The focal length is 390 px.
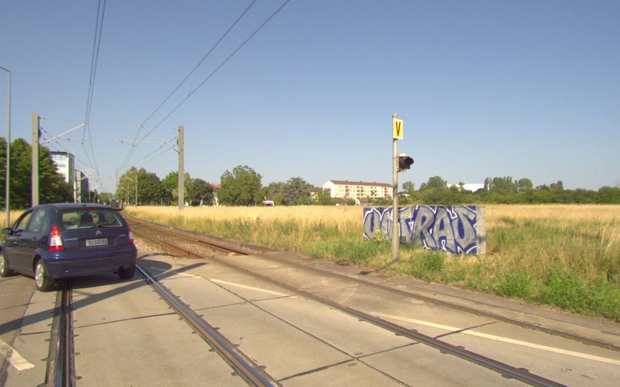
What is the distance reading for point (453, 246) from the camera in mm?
9592

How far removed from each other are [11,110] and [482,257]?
2276 cm

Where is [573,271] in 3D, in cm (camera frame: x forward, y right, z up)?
(651, 429, -125)

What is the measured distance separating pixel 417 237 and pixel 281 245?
4.30 m

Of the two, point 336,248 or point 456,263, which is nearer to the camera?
point 456,263

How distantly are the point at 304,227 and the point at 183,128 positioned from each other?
65.5 ft

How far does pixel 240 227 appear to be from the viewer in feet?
51.5

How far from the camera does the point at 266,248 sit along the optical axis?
13.2m

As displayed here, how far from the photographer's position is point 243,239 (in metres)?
15.6

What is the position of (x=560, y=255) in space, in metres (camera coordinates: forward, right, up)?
(7.08, 4.44, -1.07)

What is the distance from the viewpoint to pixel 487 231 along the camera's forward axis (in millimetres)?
9177

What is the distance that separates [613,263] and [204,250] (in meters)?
12.4

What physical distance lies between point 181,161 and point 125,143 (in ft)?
13.1

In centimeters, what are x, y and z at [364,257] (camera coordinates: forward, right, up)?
(908, 126, -143)

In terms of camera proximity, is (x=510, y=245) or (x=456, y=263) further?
(x=510, y=245)

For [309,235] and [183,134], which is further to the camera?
[183,134]

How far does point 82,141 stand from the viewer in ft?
86.1

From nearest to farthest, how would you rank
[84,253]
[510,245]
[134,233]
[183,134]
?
[84,253] < [134,233] < [510,245] < [183,134]

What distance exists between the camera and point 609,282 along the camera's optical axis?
20.6ft

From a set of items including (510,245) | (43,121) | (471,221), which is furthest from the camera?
(43,121)

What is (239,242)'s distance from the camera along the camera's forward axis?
15380 mm

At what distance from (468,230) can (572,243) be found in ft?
6.59

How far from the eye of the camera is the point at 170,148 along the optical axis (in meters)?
29.1
